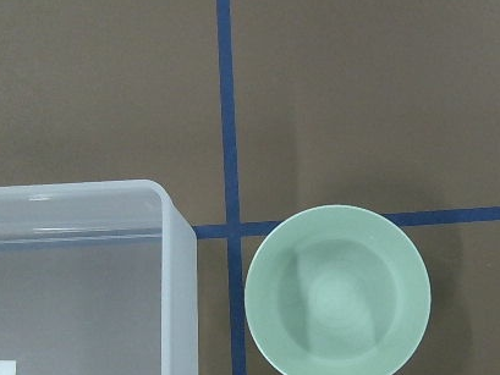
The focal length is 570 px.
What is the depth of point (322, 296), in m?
0.407
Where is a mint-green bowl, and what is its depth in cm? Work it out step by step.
Pixel: (339, 282)
Edges: (245, 298), (429, 298)
Apparent size = 429 − 245 = 184 px
Actual size ≈ 12.0 cm
Depth = focal length × actual size / apparent size = 570 × 12.0 / 184 = 37.2 cm
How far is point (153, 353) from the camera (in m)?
0.403
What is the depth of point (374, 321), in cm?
40.5
